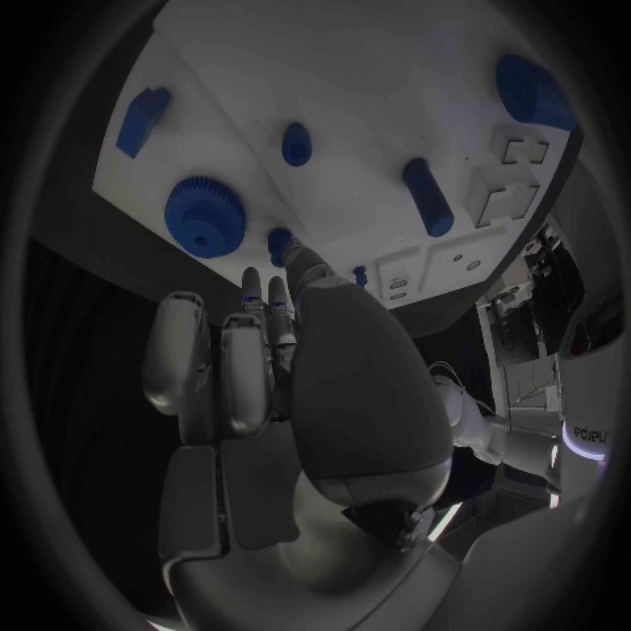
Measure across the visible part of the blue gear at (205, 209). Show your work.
True size ≈ 5.1 cm
Opposite edges: (205, 176), (205, 258)
Size in pixels = 258 − 176 = 82 px
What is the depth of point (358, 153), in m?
0.077
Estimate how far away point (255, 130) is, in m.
0.063
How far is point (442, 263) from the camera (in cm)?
18.4
